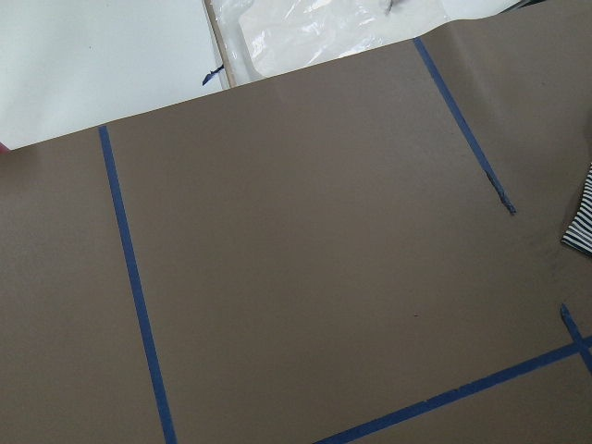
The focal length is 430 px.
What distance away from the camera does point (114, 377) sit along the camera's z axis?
1.355ft

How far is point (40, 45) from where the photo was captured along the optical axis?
2.180 ft

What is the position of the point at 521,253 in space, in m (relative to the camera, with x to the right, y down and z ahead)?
(0.237, 0.031, 0.454)

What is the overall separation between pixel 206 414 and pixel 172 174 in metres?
0.255

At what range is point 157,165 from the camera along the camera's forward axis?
48.9 cm

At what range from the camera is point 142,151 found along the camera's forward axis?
49.5 cm

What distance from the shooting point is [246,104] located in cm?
51.6

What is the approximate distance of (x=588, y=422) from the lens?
0.399 metres

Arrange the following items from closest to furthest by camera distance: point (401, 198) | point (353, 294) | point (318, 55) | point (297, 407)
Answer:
point (297, 407) < point (353, 294) < point (401, 198) < point (318, 55)

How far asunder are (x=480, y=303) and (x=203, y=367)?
283mm

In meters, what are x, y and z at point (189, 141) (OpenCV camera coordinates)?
(-0.124, -0.096, 0.499)

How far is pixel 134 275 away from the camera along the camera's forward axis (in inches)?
17.60

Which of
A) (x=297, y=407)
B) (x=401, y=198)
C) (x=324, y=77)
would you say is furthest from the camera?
(x=324, y=77)

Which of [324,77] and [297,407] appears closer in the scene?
[297,407]

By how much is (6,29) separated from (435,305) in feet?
2.478

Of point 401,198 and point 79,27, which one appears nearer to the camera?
point 401,198

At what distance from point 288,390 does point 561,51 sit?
20.81 inches

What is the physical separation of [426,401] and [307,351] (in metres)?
0.121

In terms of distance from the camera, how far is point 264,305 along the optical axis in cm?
43.6

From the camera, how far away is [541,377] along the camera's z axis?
0.412m

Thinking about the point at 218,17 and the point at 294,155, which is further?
the point at 218,17

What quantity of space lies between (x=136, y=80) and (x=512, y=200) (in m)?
0.540

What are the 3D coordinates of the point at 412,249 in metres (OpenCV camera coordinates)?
(0.122, 0.026, 0.455)
